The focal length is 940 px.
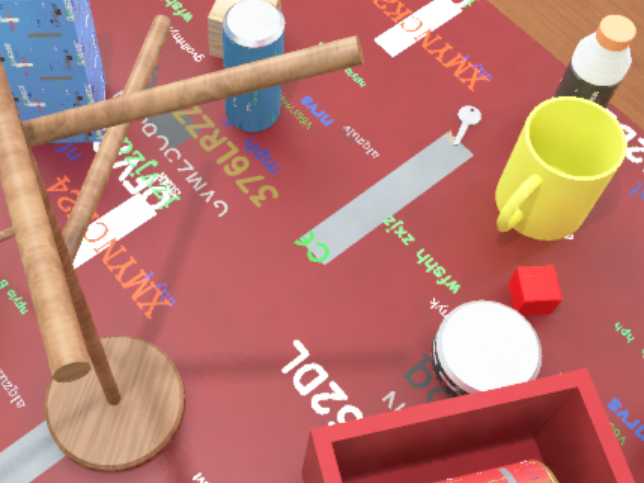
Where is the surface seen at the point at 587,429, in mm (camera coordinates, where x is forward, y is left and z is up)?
(670, -183, -130)

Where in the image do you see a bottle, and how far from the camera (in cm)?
[599,62], 83.8 cm

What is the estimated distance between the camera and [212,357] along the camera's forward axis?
787 millimetres

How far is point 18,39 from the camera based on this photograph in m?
0.739

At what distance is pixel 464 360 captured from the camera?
2.510 feet

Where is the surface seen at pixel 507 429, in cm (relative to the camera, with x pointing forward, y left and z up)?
(73.6, -14.1, -14.3)

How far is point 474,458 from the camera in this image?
76.2 centimetres

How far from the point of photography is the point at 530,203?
0.822m

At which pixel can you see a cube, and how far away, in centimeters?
[534,291], 80.2 centimeters

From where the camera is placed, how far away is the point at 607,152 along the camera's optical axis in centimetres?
82.3

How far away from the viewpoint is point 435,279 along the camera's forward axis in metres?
0.836

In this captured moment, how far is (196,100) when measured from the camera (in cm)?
39.4
